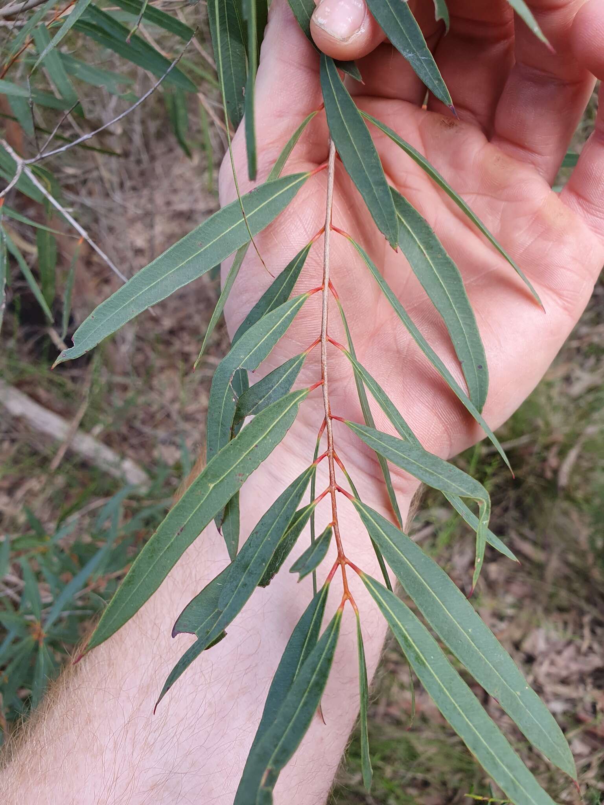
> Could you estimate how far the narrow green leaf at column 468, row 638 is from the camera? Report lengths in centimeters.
21.2 cm
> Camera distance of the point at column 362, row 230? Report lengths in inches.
12.3 in
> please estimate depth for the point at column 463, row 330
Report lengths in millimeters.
271 mm
